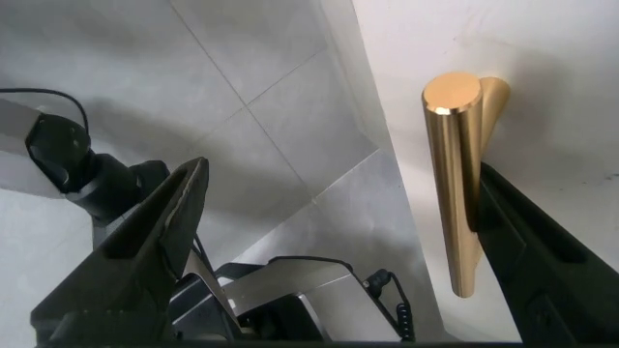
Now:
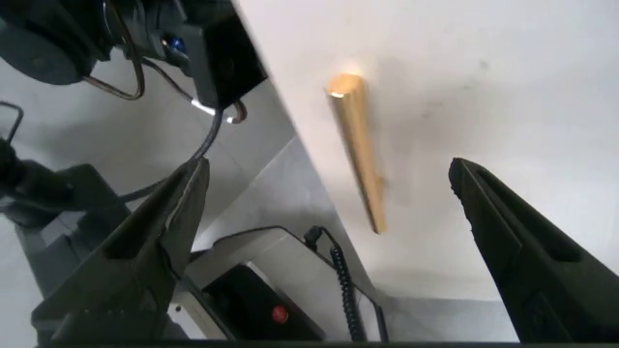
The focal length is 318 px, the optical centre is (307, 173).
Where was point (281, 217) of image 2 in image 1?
[348, 253]
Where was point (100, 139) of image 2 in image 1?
[185, 139]
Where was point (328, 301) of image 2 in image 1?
out of view
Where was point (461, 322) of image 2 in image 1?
out of view
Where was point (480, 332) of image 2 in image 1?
out of view
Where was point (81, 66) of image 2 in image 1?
moved
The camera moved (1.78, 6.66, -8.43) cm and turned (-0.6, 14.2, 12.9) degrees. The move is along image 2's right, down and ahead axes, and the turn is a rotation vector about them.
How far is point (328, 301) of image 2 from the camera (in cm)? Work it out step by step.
Match in image 1: out of view, so can't triangulate
Depth by eye ≈ 74.0 cm
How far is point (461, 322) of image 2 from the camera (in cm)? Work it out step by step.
Match in image 1: out of view, so can't triangulate
Depth by eye ≈ 64.6 cm
